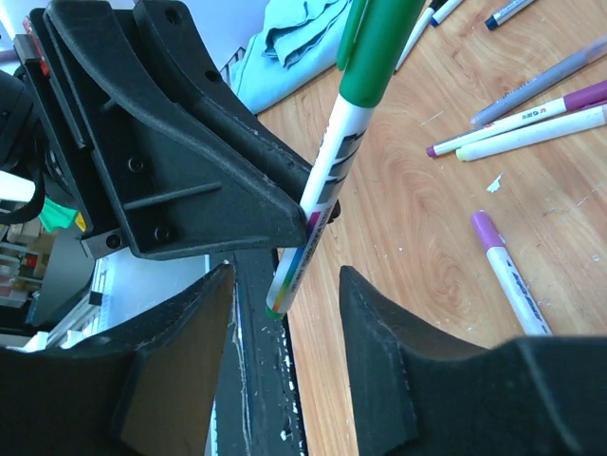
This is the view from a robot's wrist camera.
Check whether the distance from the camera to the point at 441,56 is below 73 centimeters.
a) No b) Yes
b
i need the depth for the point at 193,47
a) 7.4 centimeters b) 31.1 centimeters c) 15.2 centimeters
c
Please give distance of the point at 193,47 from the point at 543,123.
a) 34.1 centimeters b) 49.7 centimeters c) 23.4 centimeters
c
